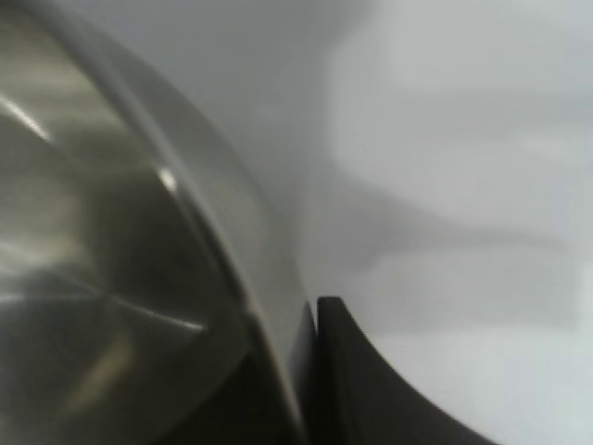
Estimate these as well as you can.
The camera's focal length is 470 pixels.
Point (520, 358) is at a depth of 6.3 in.
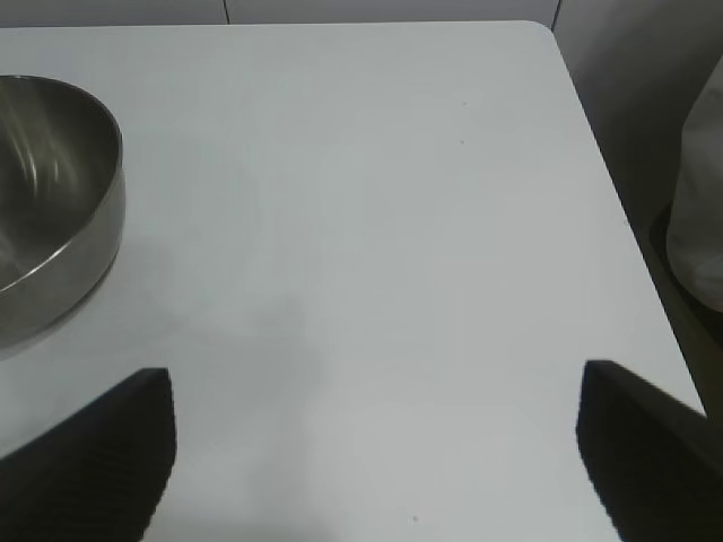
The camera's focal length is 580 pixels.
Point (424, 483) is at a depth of 12.8 in.
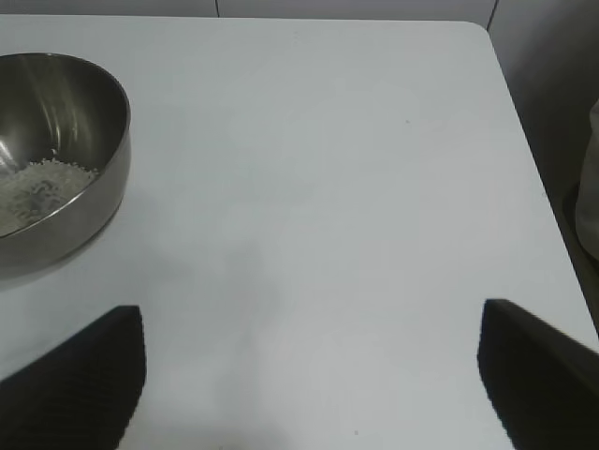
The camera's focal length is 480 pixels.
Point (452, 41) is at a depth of 25.0 in.
